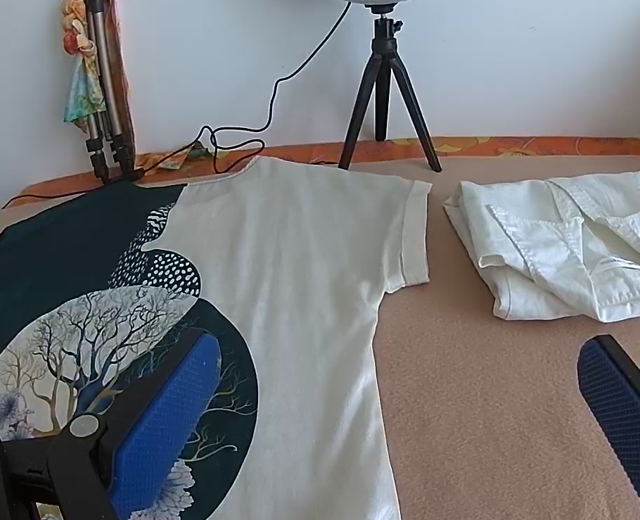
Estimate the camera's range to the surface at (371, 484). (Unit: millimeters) Around 235 mm.
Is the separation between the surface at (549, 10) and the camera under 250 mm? No.
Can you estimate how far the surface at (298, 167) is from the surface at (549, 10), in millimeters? Around 463 mm.
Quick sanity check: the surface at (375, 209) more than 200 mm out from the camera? Yes.
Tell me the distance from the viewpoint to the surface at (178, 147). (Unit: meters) Around 0.704 m.
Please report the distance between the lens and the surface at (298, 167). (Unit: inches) Around 22.7 in.
